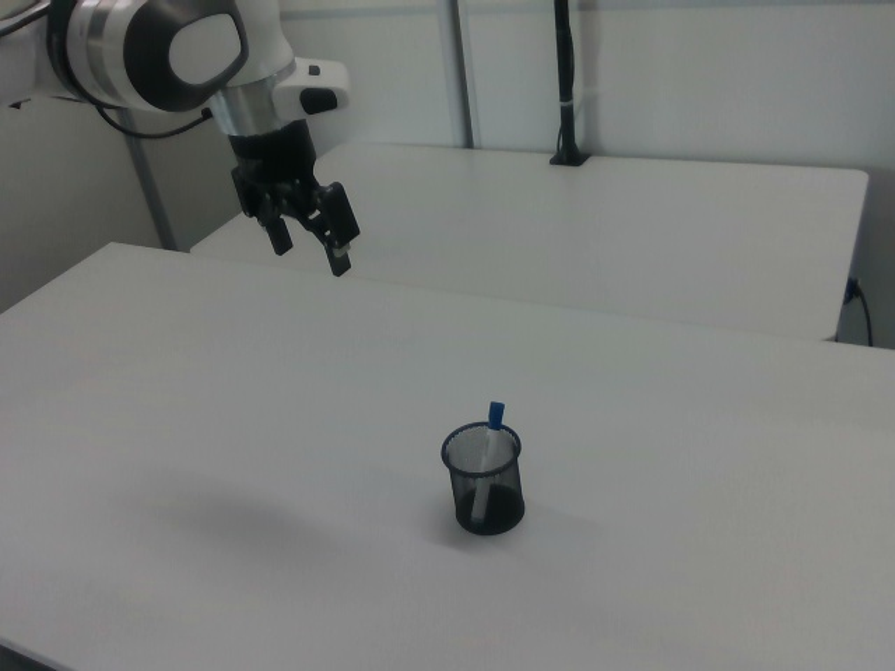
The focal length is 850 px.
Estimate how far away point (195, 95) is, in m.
0.681
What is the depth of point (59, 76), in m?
0.700
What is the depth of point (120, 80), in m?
0.658
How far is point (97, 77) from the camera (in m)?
0.674
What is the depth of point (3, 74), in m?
0.666
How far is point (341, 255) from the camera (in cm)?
86.4
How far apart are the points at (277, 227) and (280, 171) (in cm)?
12.3
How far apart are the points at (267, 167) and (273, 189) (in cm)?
5.5
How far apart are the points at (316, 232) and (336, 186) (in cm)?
5.7
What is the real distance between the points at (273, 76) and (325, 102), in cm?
5.1
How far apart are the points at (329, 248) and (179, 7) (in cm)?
27.6
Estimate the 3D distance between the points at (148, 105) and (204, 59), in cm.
5.8
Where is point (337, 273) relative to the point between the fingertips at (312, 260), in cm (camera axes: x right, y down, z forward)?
3.2, 1.6, -3.6
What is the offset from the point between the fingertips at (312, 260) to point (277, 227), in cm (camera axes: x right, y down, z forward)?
-3.9, -3.7, 0.6
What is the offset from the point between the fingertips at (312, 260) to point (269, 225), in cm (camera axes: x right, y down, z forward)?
-4.7, -3.8, 0.0
